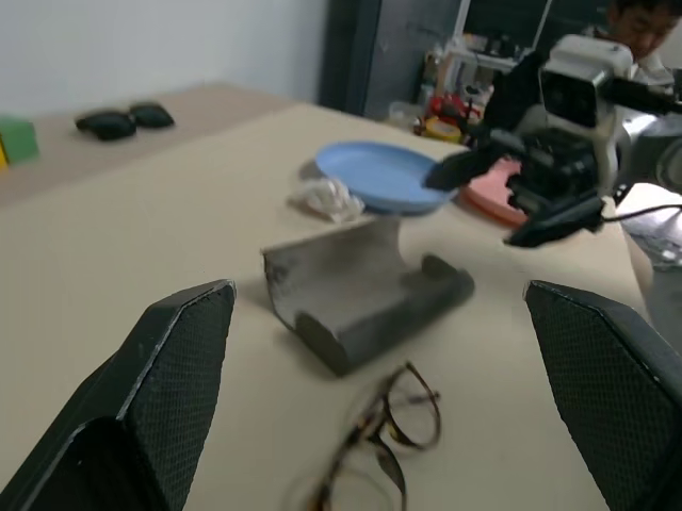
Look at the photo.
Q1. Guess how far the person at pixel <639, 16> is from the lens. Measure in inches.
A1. That's 39.4 in.

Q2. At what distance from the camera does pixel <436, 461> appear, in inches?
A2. Somewhere near 9.5 in.

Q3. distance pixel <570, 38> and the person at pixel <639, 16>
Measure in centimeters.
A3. Roughly 103.8 cm in a straight line.

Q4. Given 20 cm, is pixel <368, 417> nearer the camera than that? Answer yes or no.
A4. no

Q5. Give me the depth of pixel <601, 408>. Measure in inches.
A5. Estimated at 2.9 in.

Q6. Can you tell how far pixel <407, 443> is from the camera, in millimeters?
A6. Somewhere near 249 mm.

